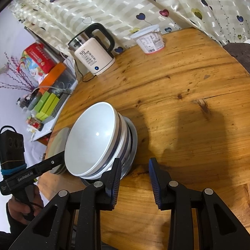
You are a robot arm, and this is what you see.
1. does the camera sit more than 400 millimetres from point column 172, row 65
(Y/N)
N
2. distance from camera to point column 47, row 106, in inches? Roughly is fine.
25
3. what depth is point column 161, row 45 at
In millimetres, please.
340
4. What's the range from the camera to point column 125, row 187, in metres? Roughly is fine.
0.17
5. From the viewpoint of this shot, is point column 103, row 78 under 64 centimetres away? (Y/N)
Y
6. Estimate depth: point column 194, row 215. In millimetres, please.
91
